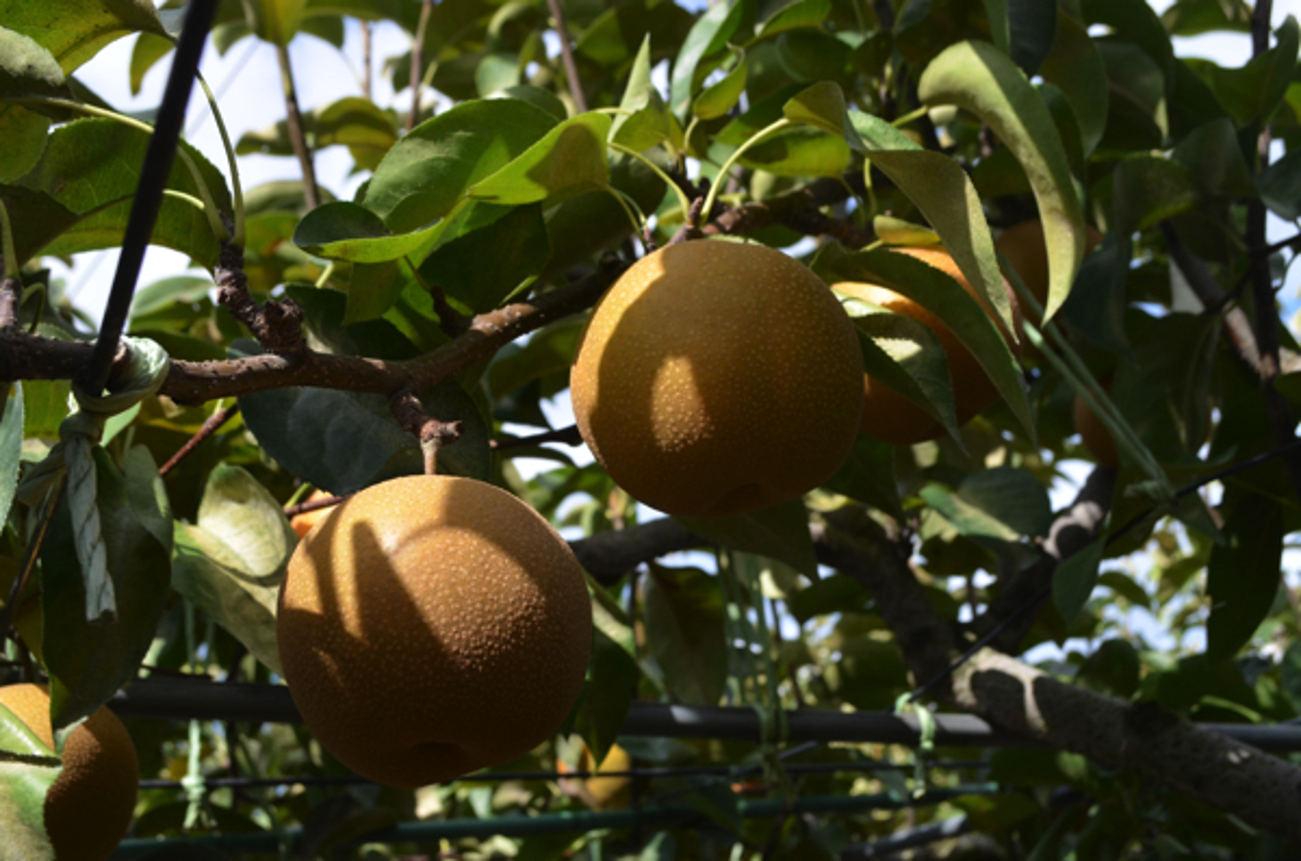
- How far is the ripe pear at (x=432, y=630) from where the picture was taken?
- 19.9 inches.
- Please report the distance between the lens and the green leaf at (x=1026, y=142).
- 21.6 inches.
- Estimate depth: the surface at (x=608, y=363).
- 21.9 inches.
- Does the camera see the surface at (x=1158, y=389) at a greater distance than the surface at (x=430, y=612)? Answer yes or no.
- Yes.
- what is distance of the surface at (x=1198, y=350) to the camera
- 30.3 inches.
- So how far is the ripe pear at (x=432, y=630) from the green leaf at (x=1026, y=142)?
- 10.0 inches.
